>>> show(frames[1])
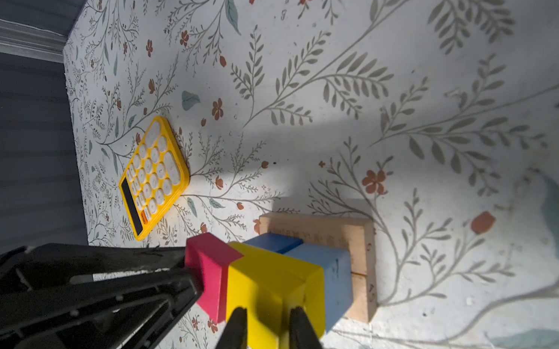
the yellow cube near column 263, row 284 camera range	97 millimeters
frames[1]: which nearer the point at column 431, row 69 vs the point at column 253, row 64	the point at column 431, row 69
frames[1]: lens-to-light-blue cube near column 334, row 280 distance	121 millimeters
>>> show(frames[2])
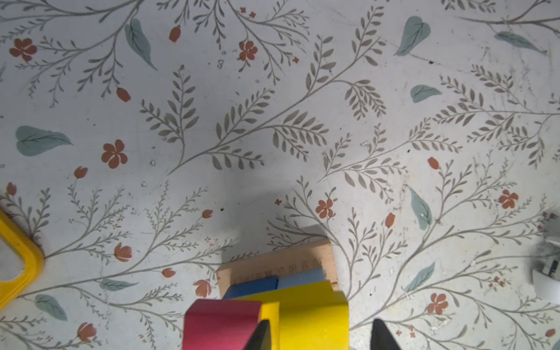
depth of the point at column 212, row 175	191 millimeters
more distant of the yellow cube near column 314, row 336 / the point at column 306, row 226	the point at column 306, row 226
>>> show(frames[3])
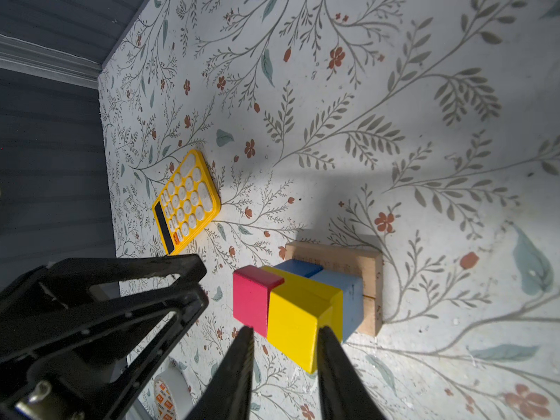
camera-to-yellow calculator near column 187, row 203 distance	301 millimeters
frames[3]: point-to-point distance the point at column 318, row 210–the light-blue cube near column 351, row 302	72 millimeters
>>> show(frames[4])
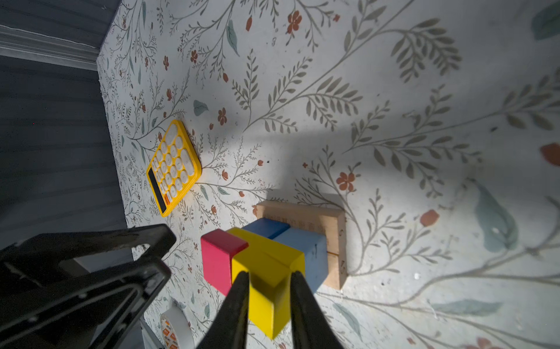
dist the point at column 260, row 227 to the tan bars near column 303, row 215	35 millimeters
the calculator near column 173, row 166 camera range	278 millimeters
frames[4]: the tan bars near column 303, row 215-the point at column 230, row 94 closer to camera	the tan bars near column 303, row 215
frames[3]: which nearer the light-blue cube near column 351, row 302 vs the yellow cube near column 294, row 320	the yellow cube
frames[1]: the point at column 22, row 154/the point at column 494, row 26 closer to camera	the point at column 494, row 26
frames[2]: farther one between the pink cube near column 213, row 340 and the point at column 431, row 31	the point at column 431, row 31
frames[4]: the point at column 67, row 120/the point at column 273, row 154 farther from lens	the point at column 67, row 120
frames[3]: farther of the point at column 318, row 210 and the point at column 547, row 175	the point at column 318, row 210
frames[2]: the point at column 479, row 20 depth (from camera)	181 millimeters
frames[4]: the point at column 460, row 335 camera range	106 millimeters
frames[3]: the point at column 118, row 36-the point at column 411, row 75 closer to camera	the point at column 411, row 75
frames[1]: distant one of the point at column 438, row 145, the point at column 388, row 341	the point at column 388, row 341
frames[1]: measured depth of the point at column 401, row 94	127 millimeters
